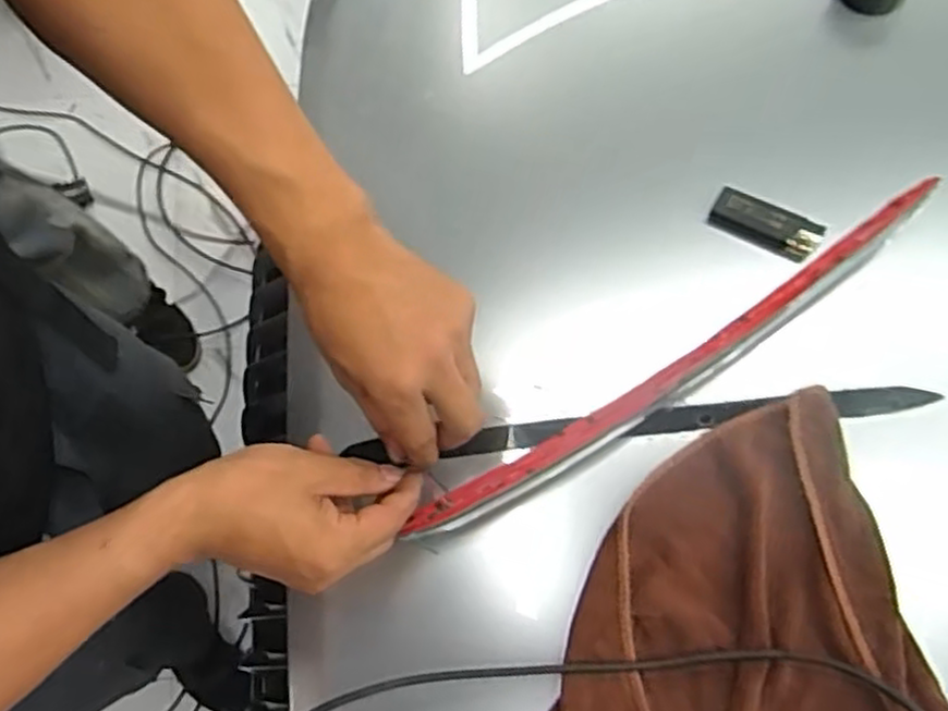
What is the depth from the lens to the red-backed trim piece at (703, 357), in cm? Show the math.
Opposite edges: (404, 537), (935, 190)
Actual size across the line of sight ≈ 39.2 cm
Size in pixels = √((935 − 404)² + (537 − 190)²) = 634 px
Focal length ≈ 790 px
Depth = focal length × actual size ÷ size in pixels = 790 × 39.2 ÷ 634 = 48.8 cm
